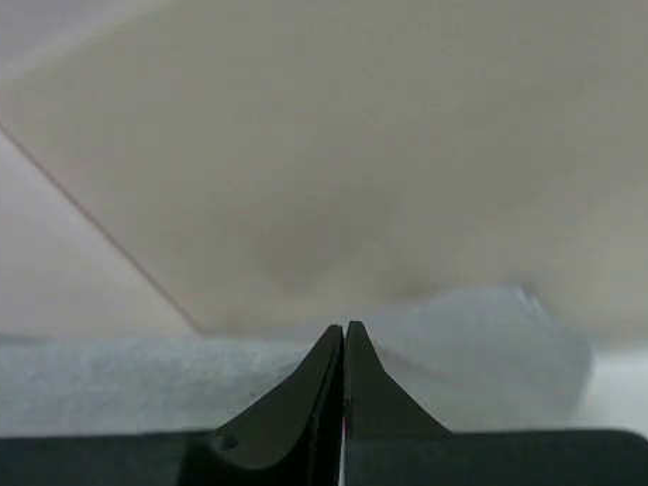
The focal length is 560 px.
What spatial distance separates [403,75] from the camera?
1.615 ft

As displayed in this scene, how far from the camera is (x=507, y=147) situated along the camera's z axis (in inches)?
19.79

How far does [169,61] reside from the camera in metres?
0.592

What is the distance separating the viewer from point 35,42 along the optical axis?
652mm

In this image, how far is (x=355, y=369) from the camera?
0.355 feet

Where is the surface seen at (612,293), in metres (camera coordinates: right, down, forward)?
(0.319, 0.056, 0.588)

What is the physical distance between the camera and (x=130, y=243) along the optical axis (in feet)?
2.987

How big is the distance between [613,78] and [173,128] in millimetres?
471

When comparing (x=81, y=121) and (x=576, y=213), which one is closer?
(x=576, y=213)

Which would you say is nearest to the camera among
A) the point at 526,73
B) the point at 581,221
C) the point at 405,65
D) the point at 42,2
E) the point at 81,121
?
the point at 526,73

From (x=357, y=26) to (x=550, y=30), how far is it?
0.158 m

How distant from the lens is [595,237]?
539mm

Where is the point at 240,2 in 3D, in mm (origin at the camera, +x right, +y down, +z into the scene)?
(-74, -215, 507)

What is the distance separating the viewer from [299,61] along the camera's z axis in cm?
52.6

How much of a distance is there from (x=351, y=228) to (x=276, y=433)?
59.7 cm

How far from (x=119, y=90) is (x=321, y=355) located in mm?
618

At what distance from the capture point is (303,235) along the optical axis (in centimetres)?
72.1

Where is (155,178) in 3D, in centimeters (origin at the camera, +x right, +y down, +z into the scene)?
(-22.1, -8.5, 75.3)

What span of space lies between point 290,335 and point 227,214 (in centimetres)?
27.9

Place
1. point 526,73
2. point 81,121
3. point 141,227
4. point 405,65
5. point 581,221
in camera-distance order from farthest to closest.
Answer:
point 141,227
point 81,121
point 581,221
point 405,65
point 526,73

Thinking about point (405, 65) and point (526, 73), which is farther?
point (405, 65)

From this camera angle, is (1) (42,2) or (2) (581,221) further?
(1) (42,2)

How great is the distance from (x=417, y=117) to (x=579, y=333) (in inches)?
13.90
